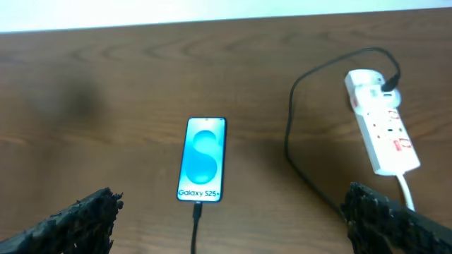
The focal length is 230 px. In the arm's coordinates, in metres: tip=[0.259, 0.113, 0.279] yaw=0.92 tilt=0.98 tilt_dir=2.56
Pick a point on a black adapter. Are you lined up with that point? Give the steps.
Black adapter: pixel (390, 85)
Where the gripper would land if lowered straight down: (242, 249)
Offset right in the image ~ 0.252 m
Offset up in the image ~ 0.235 m
Image right, in the arm's axes = (cos(yaw), sin(yaw)) = (cos(0.92), sin(0.92)) = (0.606, 0.796)
Image up, in the arm's axes = (-sin(yaw), cos(yaw)) = (-0.796, 0.606)
Move = offset right * image right + offset up * image up = 0.252 * (0.606, 0.796) + 0.235 * (-0.796, 0.606) = (-0.034, 0.343) m
Target = tip + move = (0.259, 0.113) + (-0.034, 0.343) = (0.225, 0.456) m
Length of the move = sqrt((-0.034)**2 + 0.343**2) = 0.345 m
Lined up (within 0.02 m)? 0.345 >= 0.02, so no
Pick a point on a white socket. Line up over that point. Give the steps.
White socket: pixel (382, 121)
Where the gripper would land if lowered straight down: (242, 249)
Offset right in the image ~ 0.249 m
Offset up in the image ~ 0.195 m
Image right, in the arm's axes = (cos(yaw), sin(yaw)) = (cos(0.92), sin(0.92)) = (0.606, 0.796)
Image up, in the arm's axes = (-sin(yaw), cos(yaw)) = (-0.796, 0.606)
Move = offset right * image right + offset up * image up = 0.249 * (0.606, 0.796) + 0.195 * (-0.796, 0.606) = (-0.004, 0.316) m
Target = tip + move = (0.259, 0.113) + (-0.004, 0.316) = (0.255, 0.429) m
Length of the move = sqrt((-0.004)**2 + 0.316**2) = 0.316 m
Lined up before the move (within 0.02 m)? 0.316 >= 0.02, so no
